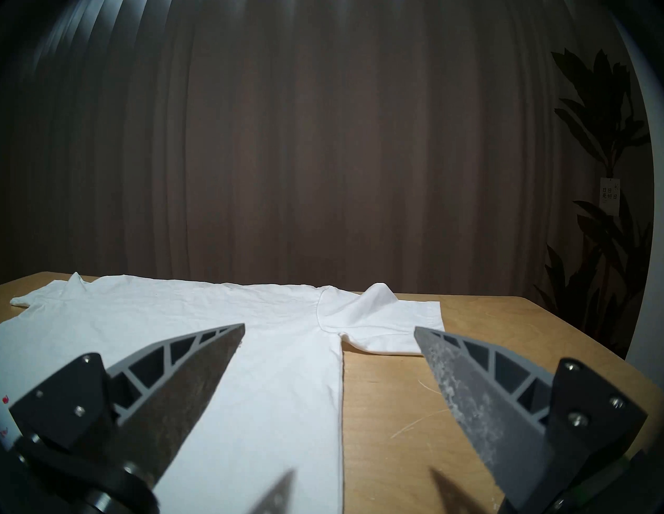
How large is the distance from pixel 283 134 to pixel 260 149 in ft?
0.360

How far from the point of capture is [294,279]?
3.578 feet

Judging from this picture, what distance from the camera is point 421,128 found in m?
0.923

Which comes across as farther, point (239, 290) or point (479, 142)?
point (479, 142)

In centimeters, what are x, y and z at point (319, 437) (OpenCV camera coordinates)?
(-0.9, 12.5, 16.5)

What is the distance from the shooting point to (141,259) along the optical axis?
1.109 metres

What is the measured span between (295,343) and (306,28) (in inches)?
47.47

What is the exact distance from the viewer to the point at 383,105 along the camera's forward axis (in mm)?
935

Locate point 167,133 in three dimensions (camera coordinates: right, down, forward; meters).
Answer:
(-0.707, -0.531, 0.992)

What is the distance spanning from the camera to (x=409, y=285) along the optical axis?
3.435 feet

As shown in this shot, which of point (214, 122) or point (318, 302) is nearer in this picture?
point (318, 302)

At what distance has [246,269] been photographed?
108.7cm

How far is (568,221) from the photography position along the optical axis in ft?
3.058

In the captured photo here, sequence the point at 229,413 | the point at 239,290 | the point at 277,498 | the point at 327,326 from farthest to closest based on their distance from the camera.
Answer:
the point at 239,290 → the point at 327,326 → the point at 229,413 → the point at 277,498

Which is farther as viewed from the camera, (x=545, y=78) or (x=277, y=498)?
(x=545, y=78)

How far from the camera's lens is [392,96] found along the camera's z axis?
3.025 feet

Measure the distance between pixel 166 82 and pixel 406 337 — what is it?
4.459 feet

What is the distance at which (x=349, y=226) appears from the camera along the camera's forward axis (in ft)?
3.404

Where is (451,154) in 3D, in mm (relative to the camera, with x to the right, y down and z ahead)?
(457, -394, 934)

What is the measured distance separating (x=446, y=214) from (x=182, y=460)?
1043 millimetres

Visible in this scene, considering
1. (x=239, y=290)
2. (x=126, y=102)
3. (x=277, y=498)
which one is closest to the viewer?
(x=277, y=498)

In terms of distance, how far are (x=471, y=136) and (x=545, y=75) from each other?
0.475 m

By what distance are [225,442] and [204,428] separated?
22 millimetres
